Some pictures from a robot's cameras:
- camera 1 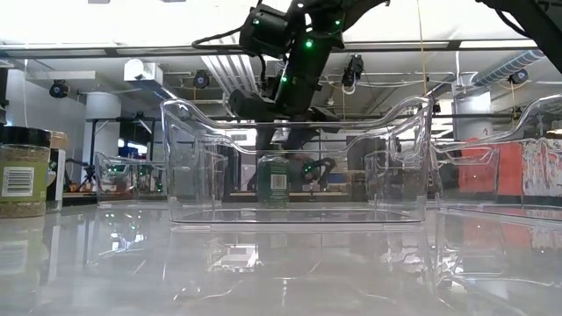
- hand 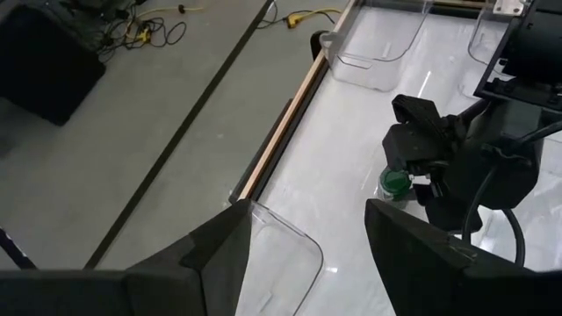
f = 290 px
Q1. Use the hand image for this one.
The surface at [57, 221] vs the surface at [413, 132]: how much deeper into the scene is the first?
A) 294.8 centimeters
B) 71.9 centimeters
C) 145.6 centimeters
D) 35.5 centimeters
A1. C)

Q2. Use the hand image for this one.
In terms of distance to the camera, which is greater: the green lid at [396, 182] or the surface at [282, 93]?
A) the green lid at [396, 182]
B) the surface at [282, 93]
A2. B)

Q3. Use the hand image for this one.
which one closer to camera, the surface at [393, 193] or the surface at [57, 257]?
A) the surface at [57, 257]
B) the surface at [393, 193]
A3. B)

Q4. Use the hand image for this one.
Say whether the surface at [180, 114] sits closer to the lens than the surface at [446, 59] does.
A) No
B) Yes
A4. A)

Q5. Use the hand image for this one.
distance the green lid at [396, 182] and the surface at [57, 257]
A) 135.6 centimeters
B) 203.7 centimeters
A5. B)

